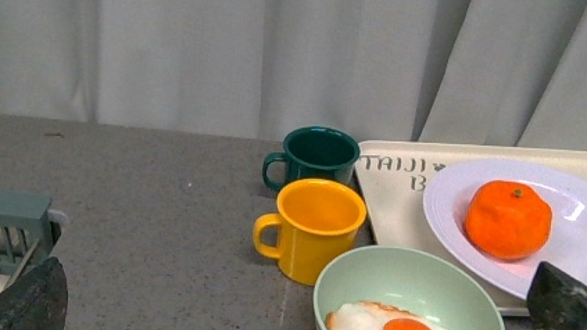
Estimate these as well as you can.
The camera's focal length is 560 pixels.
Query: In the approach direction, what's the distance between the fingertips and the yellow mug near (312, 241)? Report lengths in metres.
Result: about 0.289 m
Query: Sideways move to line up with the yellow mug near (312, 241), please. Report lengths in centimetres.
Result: 4.9 cm to the right
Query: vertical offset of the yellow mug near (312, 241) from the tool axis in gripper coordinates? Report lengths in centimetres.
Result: 20.7 cm down
